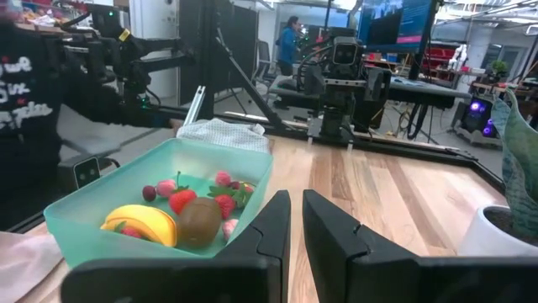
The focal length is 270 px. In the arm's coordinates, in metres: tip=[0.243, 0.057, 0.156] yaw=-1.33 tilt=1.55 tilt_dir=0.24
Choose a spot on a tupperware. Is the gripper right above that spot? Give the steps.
Tupperware: pixel (84, 231)
Spot straight below the gripper: below the image
Error right in the image ≈ -0.163 m
Error up in the image ≈ 0.110 m
Image right, in the arm's axes = (cos(yaw), sin(yaw)) = (cos(-1.33), sin(-1.33)) = (0.238, -0.971)
Image up, in the arm's axes = (-sin(yaw), cos(yaw)) = (0.971, 0.238)
Move = error right * image right + error up * image up = -0.163 * (0.238, -0.971) + 0.110 * (0.971, 0.238) = (0.068, 0.184) m
Target = tip + move = (0.243, 0.057) + (0.068, 0.184) = (0.311, 0.241) m
Distance to move = sqrt(0.068^2 + 0.184^2) = 0.196 m
Lined up (within 0.02 m)? 0.196 >= 0.02, so no
